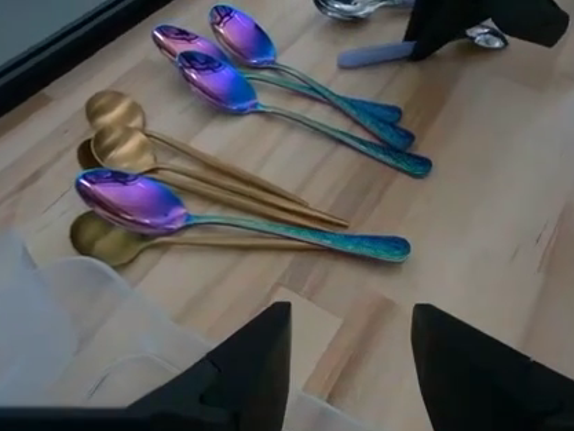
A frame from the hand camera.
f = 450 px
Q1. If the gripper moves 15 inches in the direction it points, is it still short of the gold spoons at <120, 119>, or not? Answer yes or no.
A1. no

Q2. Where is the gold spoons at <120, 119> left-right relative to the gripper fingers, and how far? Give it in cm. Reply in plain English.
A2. Measured left/right from the fingertips, the gold spoons at <120, 119> sits 15.0 centimeters to the left.

